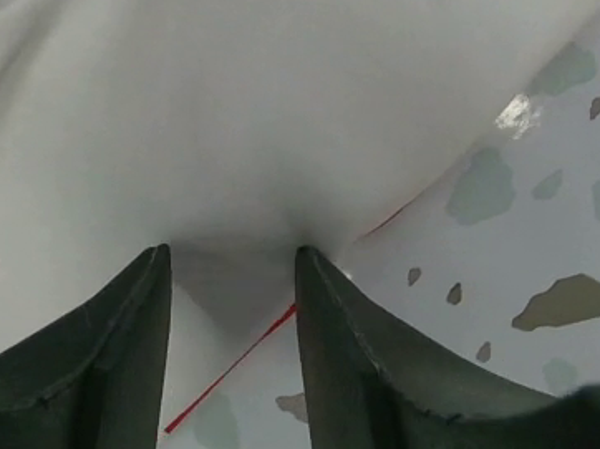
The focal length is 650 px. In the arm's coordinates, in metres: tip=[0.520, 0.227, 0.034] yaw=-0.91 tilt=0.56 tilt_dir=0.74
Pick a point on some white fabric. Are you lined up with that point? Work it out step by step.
White fabric: at (203, 15)
Spot straight below the gripper: (233, 240)
Error right in the picture ≈ -0.006 m
Error up in the picture ≈ 0.054 m
Picture right, in the arm's axes = (cos(yaw), sin(yaw)) = (cos(-0.91), sin(-0.91)) = (0.614, -0.790)
Picture up, in the arm's axes = (-sin(yaw), cos(yaw)) = (0.790, 0.614)
Move = error right * picture right + error up * picture up = -0.006 * (0.614, -0.790) + 0.054 * (0.790, 0.614) = (0.039, 0.038) m
Goal = tip + move = (0.520, 0.227) + (0.039, 0.038) = (0.559, 0.265) m
Length of the move = sqrt(0.039^2 + 0.038^2) = 0.054 m
Lined up (within 0.02 m)? 0.054 >= 0.02, so no
